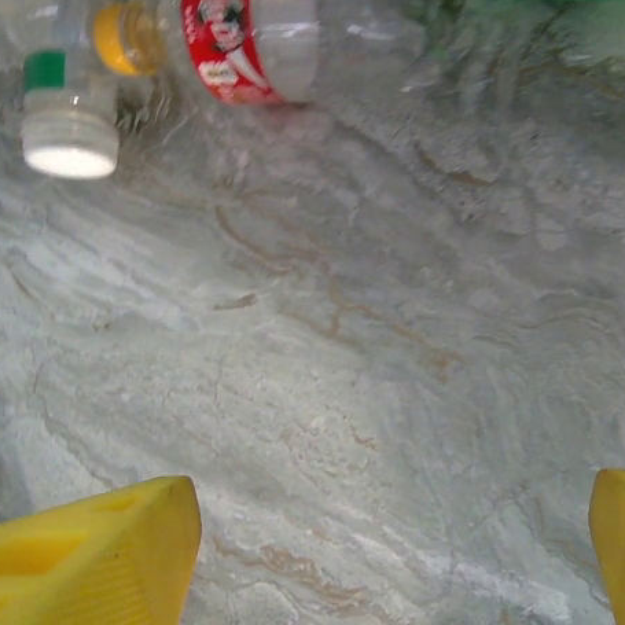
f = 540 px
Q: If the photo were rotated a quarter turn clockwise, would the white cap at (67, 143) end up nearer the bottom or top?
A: top
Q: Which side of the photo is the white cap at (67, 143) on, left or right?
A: left
